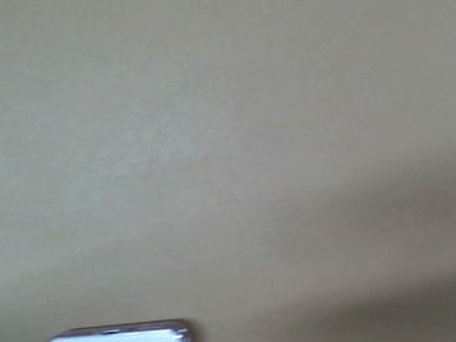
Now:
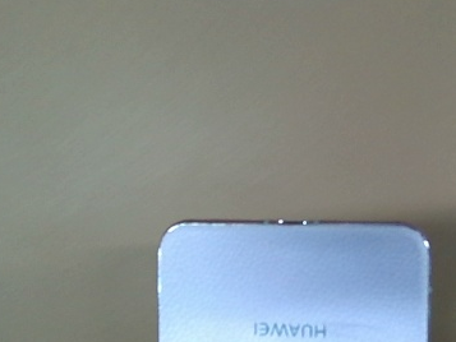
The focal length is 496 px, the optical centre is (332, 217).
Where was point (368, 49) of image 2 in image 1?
[262, 31]
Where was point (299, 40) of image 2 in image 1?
[209, 36]
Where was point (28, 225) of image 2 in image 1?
[46, 220]
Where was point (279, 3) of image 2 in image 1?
[187, 12]
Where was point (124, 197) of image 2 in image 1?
[109, 184]
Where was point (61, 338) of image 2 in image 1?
[90, 297]
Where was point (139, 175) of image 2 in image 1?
[116, 166]
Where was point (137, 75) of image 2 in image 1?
[96, 92]
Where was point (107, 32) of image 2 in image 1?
[67, 65]
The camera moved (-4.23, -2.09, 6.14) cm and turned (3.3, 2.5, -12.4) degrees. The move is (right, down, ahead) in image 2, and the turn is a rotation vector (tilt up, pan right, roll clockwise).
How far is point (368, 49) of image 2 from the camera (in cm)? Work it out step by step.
Same point in image 1: (262, 31)
Lens distortion: small
Corrected for the turn = (262, 31) rotated by (-3.3, -2.5, 12.4) degrees = (280, 49)
Shift in x = 280 - 368 = -88 px
Pixels from centre = 280 - 332 = -52 px
Depth = (focal length * move right - pixels from centre * move ahead) / shift = (496 * (-4.23) - (-52) * 6.14) / (-88) = (-2098.08 - (-319.28)) / (-88) = -1778.8 / (-88) = 20.2 cm
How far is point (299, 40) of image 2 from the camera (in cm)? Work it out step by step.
Same point in image 1: (209, 36)
Lens distortion: small
Corrected for the turn = (209, 36) rotated by (-3.3, -2.5, 12.4) degrees = (227, 42)
Shift in x = 227 - 299 = -72 px
Pixels from centre = 227 - 332 = -105 px
Depth = (focal length * move right - pixels from centre * move ahead) / shift = (496 * (-4.23) - (-105) * 6.14) / (-72) = (-2098.08 - (-644.7)) / (-72) = -1453.38 / (-72) = 20.2 cm
